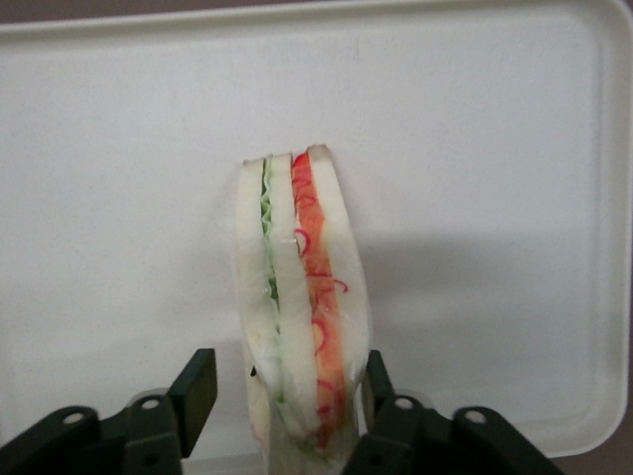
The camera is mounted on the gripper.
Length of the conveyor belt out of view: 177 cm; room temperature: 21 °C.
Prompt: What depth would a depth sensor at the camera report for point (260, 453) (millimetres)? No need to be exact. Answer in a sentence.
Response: Point (260, 453) sits about 230 mm away.

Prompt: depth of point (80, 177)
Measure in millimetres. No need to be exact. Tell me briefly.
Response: Around 203 mm.

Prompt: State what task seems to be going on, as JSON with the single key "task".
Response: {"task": "picking up or placing a wrapped sandwich with a gripper at a white tray"}

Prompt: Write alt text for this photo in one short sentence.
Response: A wrapped sandwich sits between two black gripper fingers above a white tray.

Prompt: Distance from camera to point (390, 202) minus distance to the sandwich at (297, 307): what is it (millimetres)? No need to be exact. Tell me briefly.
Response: Roughly 72 mm farther from the camera.

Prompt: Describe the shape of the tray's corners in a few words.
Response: Rounded

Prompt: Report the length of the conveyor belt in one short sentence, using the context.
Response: The conveyor belt is 177 cm long.

